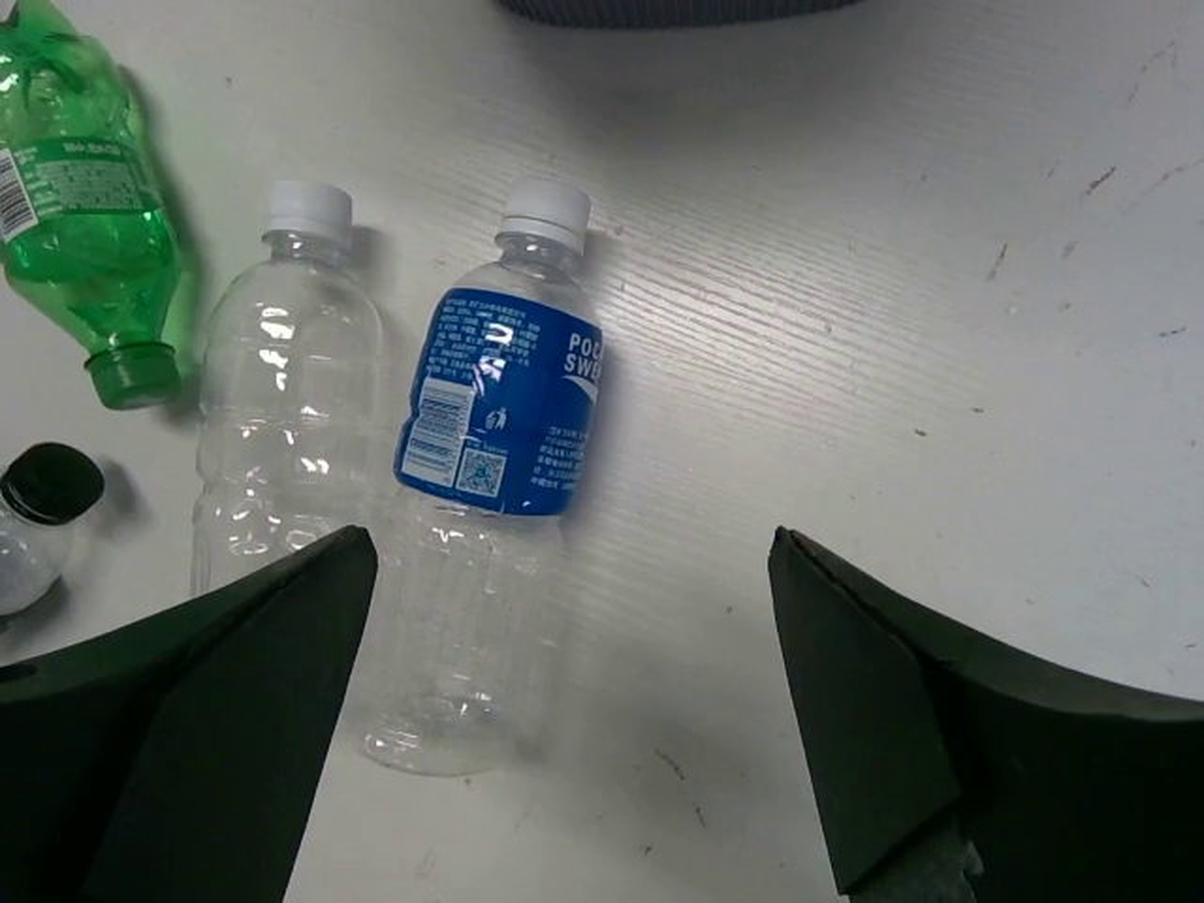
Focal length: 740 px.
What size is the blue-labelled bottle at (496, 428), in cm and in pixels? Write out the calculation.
Real size ≈ 23.8 cm
Edge pixels: (419, 771), (552, 182)
Size in the image = √((552 − 419)² + (771 − 182)²) = 604 px
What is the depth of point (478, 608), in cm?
29.8
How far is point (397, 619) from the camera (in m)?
0.304
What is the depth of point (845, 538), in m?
0.278
